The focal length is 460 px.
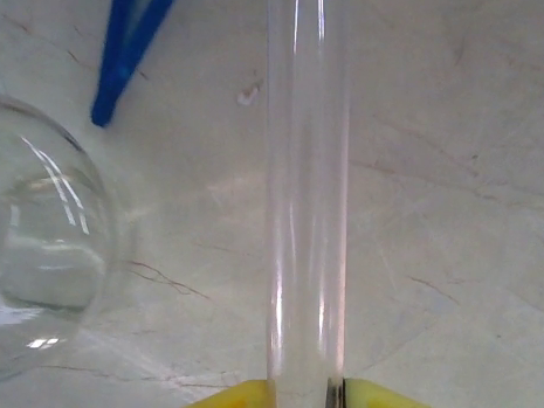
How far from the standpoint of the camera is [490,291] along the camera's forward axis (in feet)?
0.472

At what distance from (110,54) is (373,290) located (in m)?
0.122

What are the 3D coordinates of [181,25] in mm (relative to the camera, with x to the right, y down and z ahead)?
(-32, -64, 169)

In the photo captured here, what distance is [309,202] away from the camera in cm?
15.5

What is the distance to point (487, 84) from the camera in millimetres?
151

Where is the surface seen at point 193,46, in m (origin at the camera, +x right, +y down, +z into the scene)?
(-0.027, -0.056, 0.168)

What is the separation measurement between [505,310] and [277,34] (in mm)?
121

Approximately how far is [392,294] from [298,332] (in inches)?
1.32

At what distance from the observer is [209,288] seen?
0.516 ft

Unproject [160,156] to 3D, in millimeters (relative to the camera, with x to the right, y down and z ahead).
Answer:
(-39, -17, 165)

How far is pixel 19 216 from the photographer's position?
6.66 inches

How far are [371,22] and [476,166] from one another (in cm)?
6.1

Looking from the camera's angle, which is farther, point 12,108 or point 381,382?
point 12,108

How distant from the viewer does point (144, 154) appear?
16.6 centimetres

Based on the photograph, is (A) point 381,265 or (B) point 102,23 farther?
(B) point 102,23

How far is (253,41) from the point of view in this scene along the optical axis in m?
0.165

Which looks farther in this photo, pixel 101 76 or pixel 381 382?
pixel 101 76

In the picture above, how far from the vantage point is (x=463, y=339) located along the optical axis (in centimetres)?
14.3

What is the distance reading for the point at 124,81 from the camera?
16.8 cm

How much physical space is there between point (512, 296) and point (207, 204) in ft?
0.348
